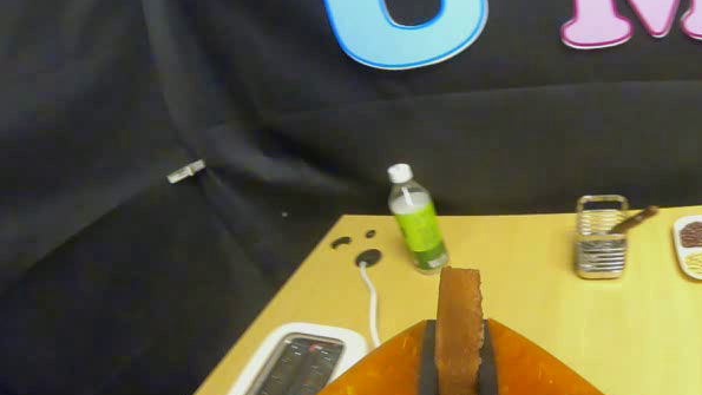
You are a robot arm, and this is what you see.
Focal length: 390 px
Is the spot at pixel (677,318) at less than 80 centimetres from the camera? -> Yes
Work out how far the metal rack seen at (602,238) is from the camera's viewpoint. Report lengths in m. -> Depth: 0.448 metres.
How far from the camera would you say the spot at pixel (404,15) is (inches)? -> Approximately 23.5 inches.
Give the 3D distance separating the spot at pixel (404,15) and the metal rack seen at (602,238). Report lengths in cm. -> ~52.6 centimetres
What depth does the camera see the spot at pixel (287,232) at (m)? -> The spot at pixel (287,232) sits about 1.088 metres away.
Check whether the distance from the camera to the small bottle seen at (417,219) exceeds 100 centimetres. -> No
